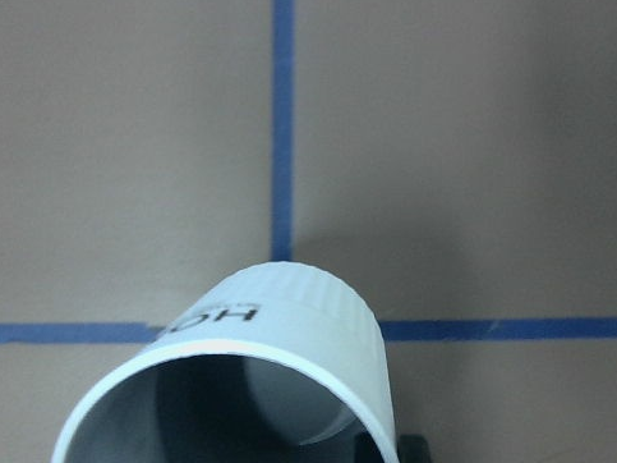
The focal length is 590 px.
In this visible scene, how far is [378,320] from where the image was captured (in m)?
0.290

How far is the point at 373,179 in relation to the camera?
290 mm

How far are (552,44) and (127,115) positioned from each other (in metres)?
0.209

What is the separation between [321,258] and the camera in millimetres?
291

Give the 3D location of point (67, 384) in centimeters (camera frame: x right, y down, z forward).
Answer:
(-11.8, 7.5, 29.5)

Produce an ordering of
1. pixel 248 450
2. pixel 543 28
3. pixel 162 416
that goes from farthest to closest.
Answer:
pixel 543 28
pixel 248 450
pixel 162 416

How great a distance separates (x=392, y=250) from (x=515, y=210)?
0.064m

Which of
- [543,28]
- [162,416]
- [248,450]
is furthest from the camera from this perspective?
[543,28]

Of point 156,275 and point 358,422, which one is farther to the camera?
point 156,275

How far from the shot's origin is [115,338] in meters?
0.294

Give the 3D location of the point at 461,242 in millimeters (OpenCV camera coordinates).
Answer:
(76, 5, 288)

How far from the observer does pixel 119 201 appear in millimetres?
294

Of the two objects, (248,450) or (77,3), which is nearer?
(248,450)

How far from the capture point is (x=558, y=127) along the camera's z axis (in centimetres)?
28.7

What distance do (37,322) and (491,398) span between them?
22.6 cm

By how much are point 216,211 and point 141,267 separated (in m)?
0.046

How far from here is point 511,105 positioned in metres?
0.287

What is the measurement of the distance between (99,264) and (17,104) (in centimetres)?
8.5

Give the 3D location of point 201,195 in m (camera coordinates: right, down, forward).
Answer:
(-0.052, -0.018, 0.293)

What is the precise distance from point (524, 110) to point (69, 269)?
23.5 centimetres

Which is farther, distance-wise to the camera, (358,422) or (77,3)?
(77,3)

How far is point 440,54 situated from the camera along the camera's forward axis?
0.946 ft

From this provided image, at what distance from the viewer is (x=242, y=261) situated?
11.49 inches
